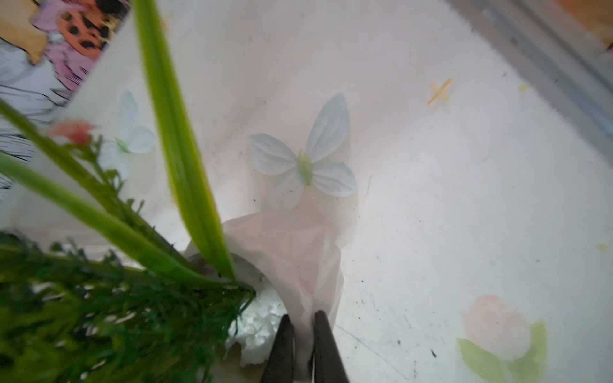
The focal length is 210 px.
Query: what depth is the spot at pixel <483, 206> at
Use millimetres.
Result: about 165 mm
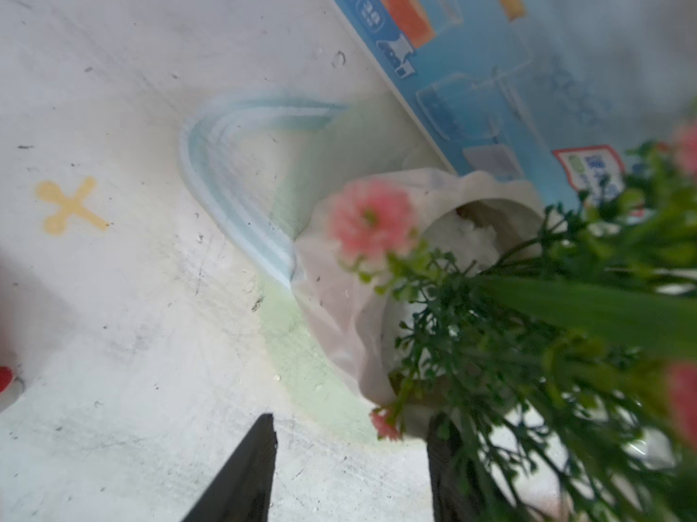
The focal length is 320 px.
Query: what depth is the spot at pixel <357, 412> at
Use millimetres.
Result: about 181 mm
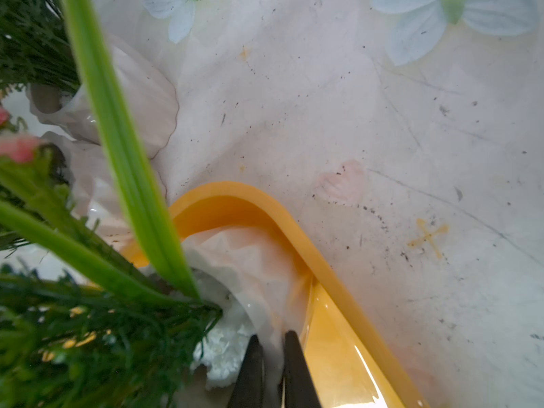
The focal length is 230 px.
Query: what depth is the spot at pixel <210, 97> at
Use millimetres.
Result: about 226 mm
